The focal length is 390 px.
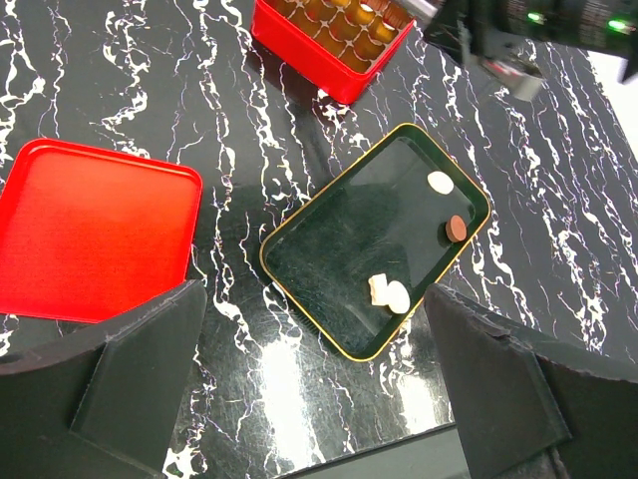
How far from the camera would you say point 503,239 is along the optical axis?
22.56 inches

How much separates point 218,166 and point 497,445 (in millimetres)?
437

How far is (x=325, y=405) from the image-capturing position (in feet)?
1.394

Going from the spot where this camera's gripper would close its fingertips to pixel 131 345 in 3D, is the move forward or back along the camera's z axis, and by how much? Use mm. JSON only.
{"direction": "back", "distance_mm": 61}

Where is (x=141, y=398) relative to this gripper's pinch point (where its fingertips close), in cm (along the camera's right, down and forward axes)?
(-4.2, 1.9, -5.5)

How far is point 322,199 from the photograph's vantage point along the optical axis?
1.601 ft

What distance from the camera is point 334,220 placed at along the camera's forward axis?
492 mm

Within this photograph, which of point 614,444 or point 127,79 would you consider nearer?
point 614,444

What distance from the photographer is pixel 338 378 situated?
438 mm

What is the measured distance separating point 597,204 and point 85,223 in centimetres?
76.9

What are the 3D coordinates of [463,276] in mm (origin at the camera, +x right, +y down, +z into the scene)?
(195, 46, 530)

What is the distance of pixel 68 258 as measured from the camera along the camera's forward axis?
1.282ft

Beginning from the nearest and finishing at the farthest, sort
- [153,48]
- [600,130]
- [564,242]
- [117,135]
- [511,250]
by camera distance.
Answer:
[117,135] → [153,48] → [511,250] → [564,242] → [600,130]

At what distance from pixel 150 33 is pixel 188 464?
1.679 ft

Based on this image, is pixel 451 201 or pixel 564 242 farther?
pixel 564 242

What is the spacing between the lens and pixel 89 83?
45.6cm

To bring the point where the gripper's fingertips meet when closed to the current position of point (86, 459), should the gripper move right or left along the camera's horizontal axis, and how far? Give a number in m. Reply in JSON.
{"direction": "left", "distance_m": 0.043}

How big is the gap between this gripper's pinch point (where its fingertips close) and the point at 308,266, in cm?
31.4

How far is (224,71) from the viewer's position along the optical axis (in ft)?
1.695

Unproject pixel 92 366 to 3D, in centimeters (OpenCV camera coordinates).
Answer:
(-4.3, 2.3, 7.2)

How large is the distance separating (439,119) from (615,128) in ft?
1.340

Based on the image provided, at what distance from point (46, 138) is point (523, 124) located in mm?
700

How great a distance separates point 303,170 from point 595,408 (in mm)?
464

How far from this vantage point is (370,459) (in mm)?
420

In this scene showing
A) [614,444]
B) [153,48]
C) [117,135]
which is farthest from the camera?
[153,48]

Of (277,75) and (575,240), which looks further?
(575,240)

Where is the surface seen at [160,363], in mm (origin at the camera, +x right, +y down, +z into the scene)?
(-44, 33, 107)
